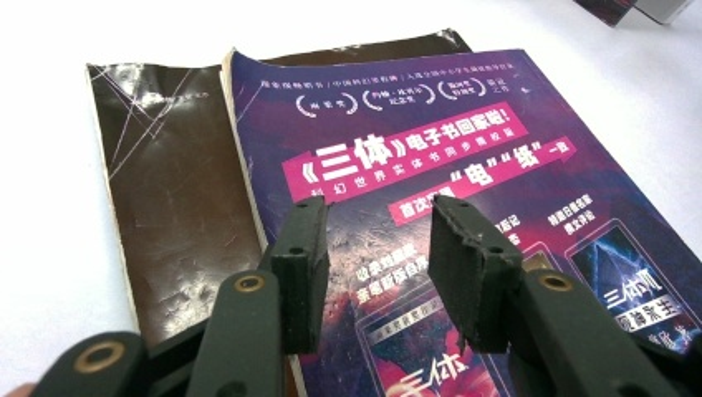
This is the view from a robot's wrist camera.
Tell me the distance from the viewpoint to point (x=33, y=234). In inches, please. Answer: 4.9 in
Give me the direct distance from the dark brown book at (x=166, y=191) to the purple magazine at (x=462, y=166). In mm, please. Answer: 129 mm
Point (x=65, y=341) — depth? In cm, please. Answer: 11.1 cm
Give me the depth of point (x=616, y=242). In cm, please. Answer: 16.6 cm
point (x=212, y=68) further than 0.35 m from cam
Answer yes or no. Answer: no
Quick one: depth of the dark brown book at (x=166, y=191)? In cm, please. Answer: 13.9 cm
